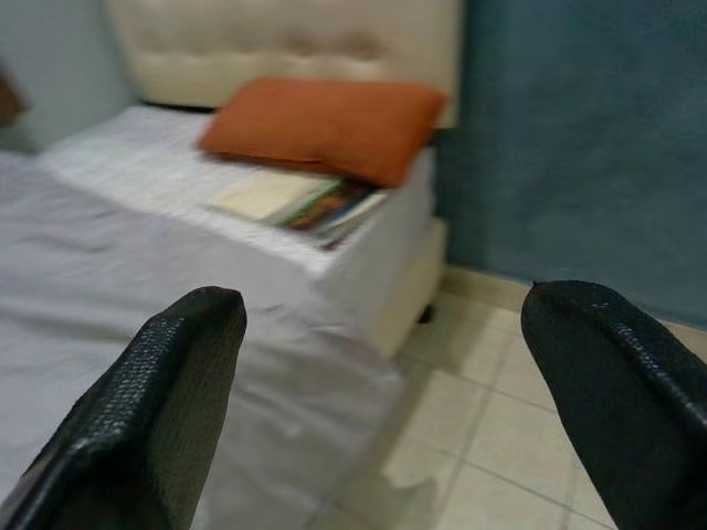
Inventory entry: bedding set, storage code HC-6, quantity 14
Tell me the distance from the viewpoint to the spot at (339, 46). [m] No need to be exact. Answer: 0.91 meters
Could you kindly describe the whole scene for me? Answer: A bed with a cream tufted headboard stands against a wall in a room with a pale tiled floor and a blue-green wall to the right. An orange pillow and a few books or magazines lie on the mattress, and a grey sheet covers part of it and hangs over the side. Two black textured gripper fingers reach in from the bottom corners, and the image is slightly blurry.
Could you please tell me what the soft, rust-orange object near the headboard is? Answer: A pillow.
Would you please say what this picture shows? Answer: It shows a bed with a cream tufted headboard, an orange pillow, some books or magazines and a grey sheet, seen between two black gripper fingers.
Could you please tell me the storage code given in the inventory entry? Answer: HC-6
